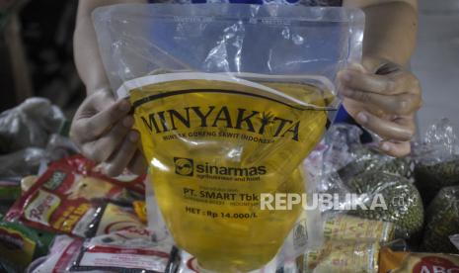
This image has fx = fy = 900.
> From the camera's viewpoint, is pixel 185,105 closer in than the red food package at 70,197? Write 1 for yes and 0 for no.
1
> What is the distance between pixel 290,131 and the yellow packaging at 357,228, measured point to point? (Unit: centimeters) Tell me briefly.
The 3D distance between pixel 290,131 and the yellow packaging at 357,228 comes to 21.4 centimeters.
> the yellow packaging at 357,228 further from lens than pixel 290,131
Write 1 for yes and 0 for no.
1
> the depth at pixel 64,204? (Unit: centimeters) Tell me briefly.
Along the camera's viewing axis, pixel 64,204 is 124.6 centimeters out.
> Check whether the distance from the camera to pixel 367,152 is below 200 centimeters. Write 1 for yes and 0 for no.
1
